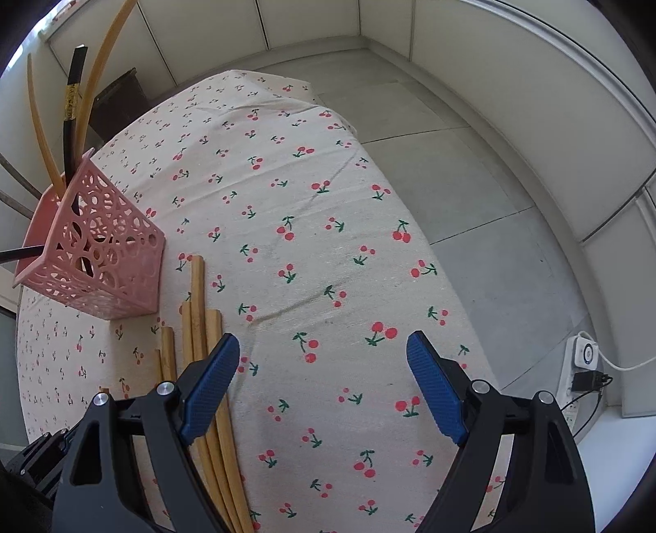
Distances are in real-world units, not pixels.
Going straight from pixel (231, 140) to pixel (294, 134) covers 2.5 inches.
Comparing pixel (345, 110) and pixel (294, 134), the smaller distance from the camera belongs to pixel (294, 134).
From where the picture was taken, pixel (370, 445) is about 4.5 inches away.
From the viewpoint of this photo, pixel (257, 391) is 5.1 inches away.
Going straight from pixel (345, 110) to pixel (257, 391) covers 28.3 inches.
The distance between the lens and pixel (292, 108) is 9.0 inches.
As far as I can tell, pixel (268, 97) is 9.0 inches from the camera.
